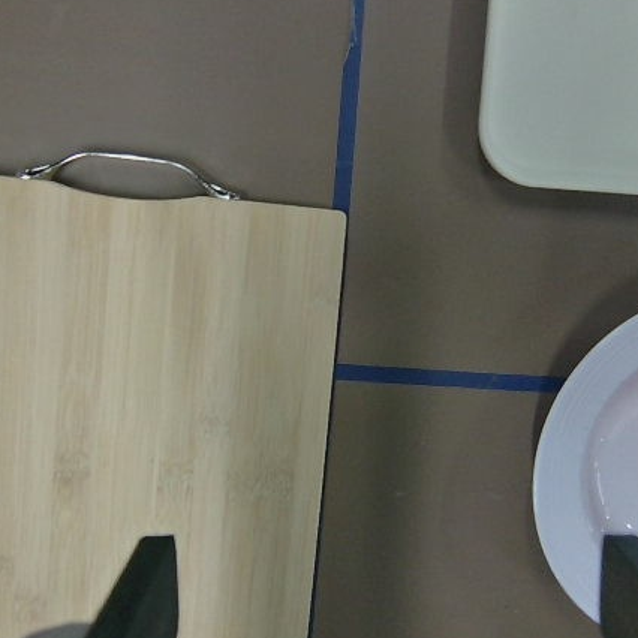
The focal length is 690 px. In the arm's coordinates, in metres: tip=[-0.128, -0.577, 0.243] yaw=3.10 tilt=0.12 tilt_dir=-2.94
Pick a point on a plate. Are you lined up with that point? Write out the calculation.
Plate: at (610, 477)
Spot straight below the gripper: (307, 370)
Error right in the picture: about 0.184 m
Error up in the picture: about -0.074 m
Picture right, in the arm's axes = (cos(yaw), sin(yaw)) = (cos(3.10), sin(3.10)) = (-0.999, 0.042)
Picture up, in the arm's axes = (-sin(yaw), cos(yaw)) = (-0.042, -0.999)
Move = error right * picture right + error up * picture up = 0.184 * (-0.999, 0.042) + (-0.074) * (-0.042, -0.999) = (-0.181, 0.082) m
Goal = tip + move = (-0.128, -0.577) + (-0.181, 0.082) = (-0.309, -0.495) m
Distance to move = sqrt((-0.181)^2 + 0.082^2) = 0.199 m
Lined up (within 0.02 m)? 0.199 >= 0.02, so no
